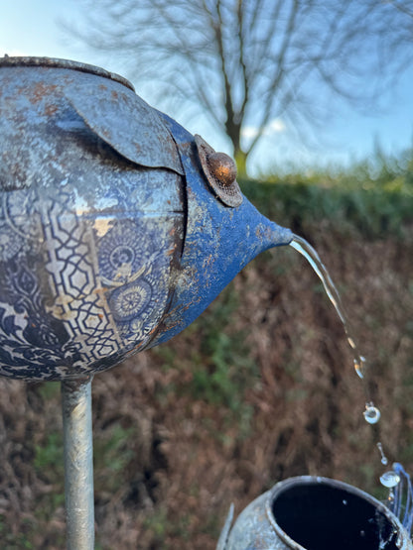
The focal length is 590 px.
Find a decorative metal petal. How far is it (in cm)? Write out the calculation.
Pixel: (125, 124)
Opposite edges: (70, 83), (183, 170)
Size in pixels = sqrt((183 - 70)^2 + (170 - 83)^2) = 143 px
Physical size ≈ 8.2 cm
Distance = focal length * physical size / size in pixels = 590 * 8.2 / 143 = 33.8 cm
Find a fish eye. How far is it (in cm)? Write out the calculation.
Pixel: (219, 172)
Opposite edges: (198, 135), (237, 205)
Size in pixels = sqrt((237 - 198)^2 + (205 - 135)^2) = 80 px
Physical size ≈ 5.1 cm
Distance = focal length * physical size / size in pixels = 590 * 5.1 / 80 = 37.6 cm
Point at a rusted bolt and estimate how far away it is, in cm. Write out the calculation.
Pixel: (222, 167)
Opposite edges: (212, 153), (231, 184)
Size in pixels = sqrt((231 - 212)^2 + (184 - 153)^2) = 36 px
Physical size ≈ 2.3 cm
Distance = focal length * physical size / size in pixels = 590 * 2.3 / 36 = 37.7 cm
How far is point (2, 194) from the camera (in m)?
0.32
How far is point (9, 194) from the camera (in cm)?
31.7
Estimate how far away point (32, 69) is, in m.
0.35
